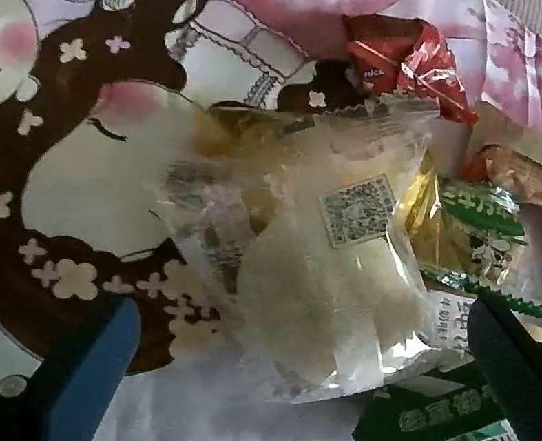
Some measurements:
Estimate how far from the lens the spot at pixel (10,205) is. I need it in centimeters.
14 cm
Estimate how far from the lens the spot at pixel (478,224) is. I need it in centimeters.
17 cm
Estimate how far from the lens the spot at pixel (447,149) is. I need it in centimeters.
22 cm
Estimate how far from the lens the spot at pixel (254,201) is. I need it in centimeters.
11 cm
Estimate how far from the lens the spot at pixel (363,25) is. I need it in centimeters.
21 cm
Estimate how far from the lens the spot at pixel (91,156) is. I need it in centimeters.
16 cm
